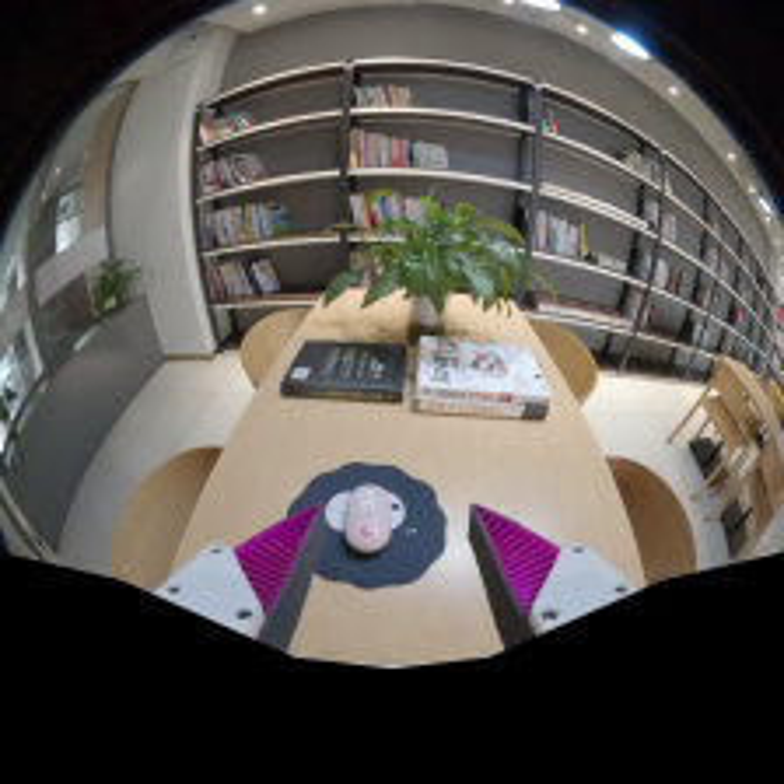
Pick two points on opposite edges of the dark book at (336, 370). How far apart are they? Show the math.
Actual span: about 23.7 cm
Edges: (292, 368), (404, 373)
Apparent span = sqrt((404 - 292)^2 + (373 - 368)^2) = 112 px
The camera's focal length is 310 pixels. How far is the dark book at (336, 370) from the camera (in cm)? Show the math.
Depth = focal length * actual span / apparent span = 310 * 23.7 / 112 = 65.6 cm
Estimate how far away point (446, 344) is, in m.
0.675
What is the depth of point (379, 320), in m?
0.890
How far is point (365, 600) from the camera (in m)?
0.303
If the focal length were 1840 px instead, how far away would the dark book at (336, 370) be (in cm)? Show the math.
Depth = focal length * actual span / apparent span = 1840 * 23.7 / 112 = 389.4 cm
